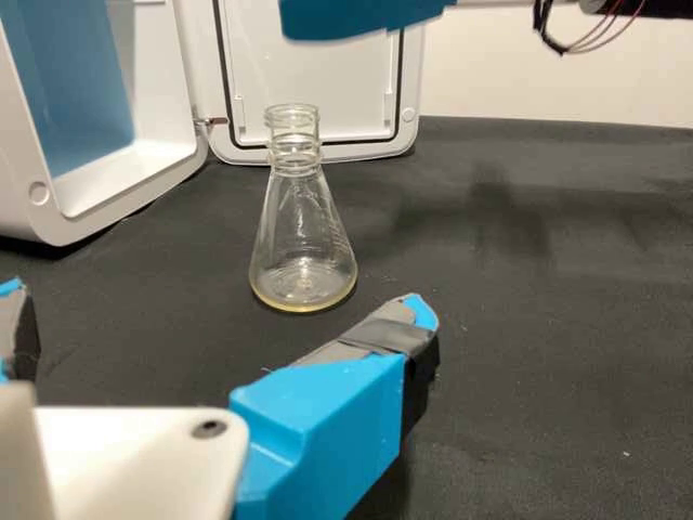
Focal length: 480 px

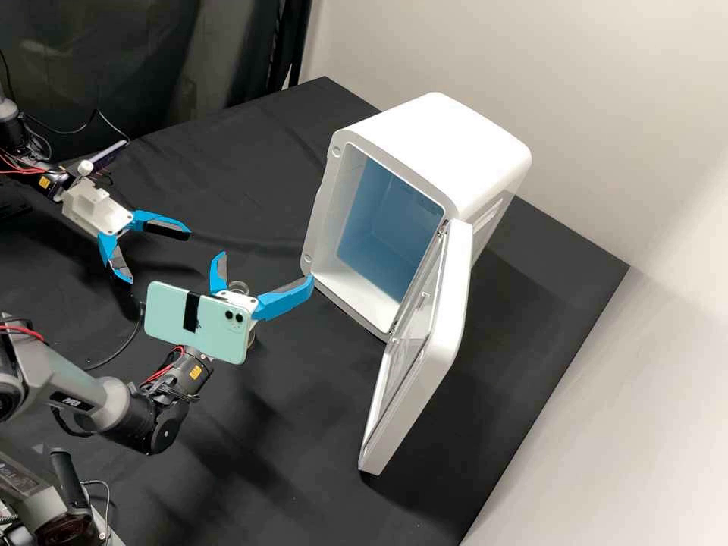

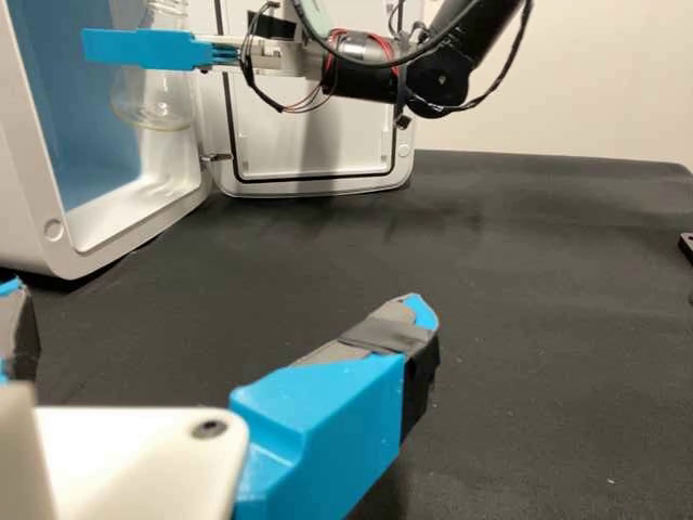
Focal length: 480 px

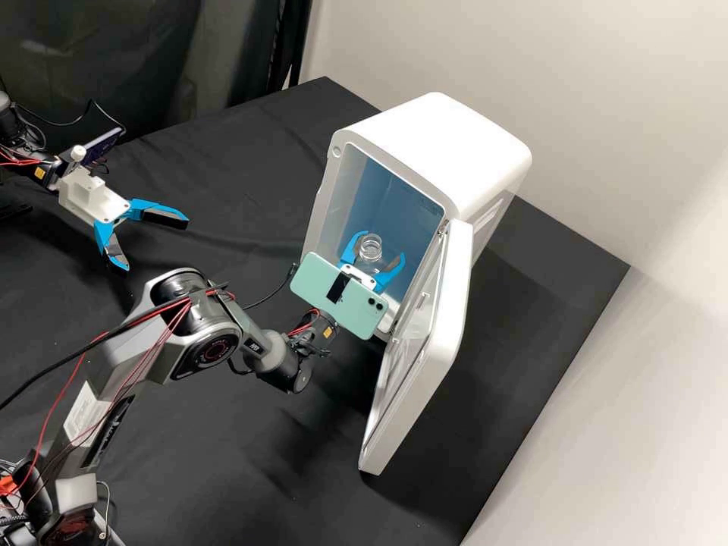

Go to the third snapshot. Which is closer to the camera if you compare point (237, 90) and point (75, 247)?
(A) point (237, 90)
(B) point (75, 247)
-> B
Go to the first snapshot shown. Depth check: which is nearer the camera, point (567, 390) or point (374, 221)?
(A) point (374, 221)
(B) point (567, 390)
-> B
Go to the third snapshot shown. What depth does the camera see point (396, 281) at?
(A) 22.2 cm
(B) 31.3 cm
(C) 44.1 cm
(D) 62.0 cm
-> C
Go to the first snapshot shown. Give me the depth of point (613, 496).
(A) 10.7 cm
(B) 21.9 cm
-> B
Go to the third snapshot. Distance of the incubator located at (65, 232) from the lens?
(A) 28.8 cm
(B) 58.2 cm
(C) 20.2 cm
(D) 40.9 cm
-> D
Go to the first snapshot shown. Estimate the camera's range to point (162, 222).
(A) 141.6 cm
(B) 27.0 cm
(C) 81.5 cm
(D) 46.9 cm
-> D
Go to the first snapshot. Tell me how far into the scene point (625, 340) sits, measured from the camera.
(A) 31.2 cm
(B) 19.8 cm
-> A
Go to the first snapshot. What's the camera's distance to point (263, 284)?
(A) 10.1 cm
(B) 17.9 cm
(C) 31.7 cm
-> C
